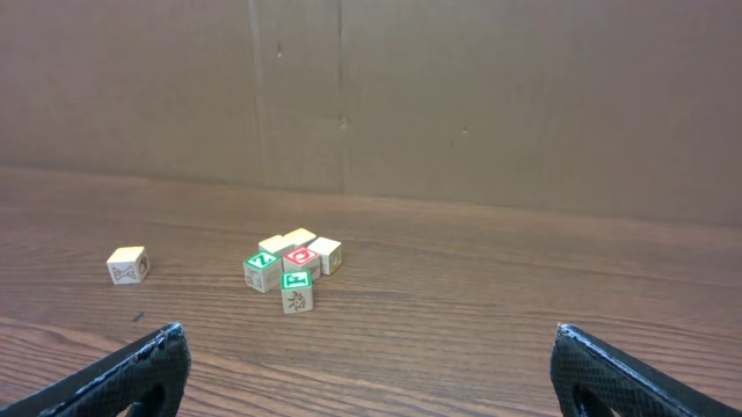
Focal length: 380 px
- Verify: width of the green-marked cube at x=263, y=265 > 0.8 in? Format: JSON
- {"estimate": true}
- How far is the green-marked cube at x=263, y=265 from me, looking through this camera? Give it in inches. No need to be exact. Format: JSON
- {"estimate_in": 16}
